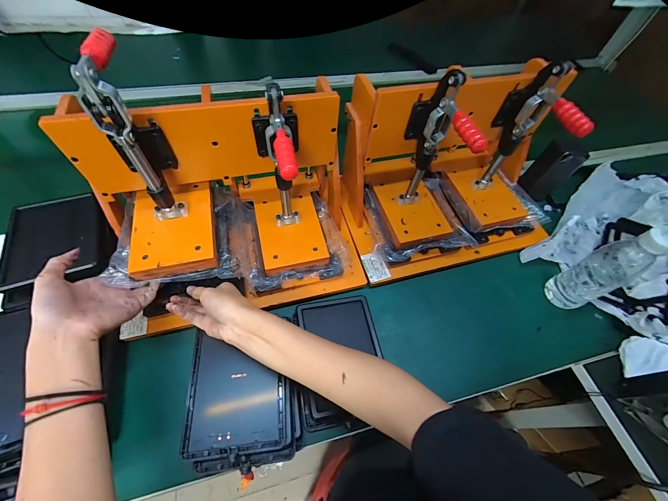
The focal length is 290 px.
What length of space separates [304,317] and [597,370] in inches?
17.85

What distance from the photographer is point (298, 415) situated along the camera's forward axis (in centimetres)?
38.0

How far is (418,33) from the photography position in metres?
1.236

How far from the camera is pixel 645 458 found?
37.7cm

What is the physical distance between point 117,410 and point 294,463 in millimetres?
793

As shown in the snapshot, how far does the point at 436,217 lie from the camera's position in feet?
1.686

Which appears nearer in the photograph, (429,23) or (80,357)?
(80,357)

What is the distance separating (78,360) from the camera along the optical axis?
0.280 meters

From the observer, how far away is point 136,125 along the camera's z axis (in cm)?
32.3

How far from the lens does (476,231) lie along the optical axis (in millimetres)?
526

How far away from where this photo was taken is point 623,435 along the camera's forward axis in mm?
397

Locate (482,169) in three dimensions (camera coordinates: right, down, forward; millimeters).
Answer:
(298, -162, 577)

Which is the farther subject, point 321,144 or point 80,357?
point 321,144

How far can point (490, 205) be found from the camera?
1.752ft

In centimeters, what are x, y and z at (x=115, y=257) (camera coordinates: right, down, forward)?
(-29.6, 0.9, 38.8)

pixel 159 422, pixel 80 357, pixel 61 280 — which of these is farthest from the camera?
pixel 159 422

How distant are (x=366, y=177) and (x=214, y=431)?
1.549 ft

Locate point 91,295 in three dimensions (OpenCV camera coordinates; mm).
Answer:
(-285, 53, 337)

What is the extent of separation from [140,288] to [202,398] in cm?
16.7

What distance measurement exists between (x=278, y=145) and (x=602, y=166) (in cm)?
71.6

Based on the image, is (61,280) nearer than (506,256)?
Yes

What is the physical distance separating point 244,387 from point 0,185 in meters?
0.853

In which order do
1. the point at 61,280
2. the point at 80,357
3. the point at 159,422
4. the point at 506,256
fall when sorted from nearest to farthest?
the point at 80,357 < the point at 61,280 < the point at 159,422 < the point at 506,256
